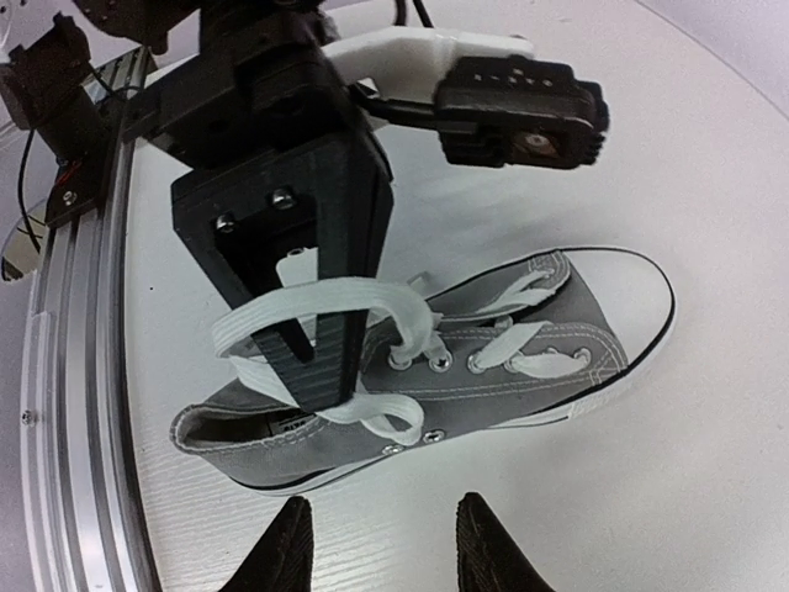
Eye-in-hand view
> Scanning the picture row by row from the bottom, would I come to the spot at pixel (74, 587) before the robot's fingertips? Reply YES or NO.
YES
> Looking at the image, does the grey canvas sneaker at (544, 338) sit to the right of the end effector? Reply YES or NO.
YES
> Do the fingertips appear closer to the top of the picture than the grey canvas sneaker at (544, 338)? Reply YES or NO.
NO
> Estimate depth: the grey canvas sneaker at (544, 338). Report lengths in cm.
approx. 17.0 centimeters
